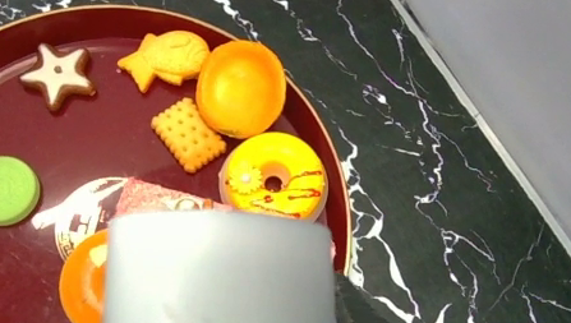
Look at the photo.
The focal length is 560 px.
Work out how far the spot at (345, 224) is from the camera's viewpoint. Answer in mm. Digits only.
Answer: 347
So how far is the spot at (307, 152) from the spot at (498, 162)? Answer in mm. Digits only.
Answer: 149
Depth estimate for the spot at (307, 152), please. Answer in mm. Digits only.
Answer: 356
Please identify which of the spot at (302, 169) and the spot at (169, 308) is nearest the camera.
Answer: spot at (169, 308)
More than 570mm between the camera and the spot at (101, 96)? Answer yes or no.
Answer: No.
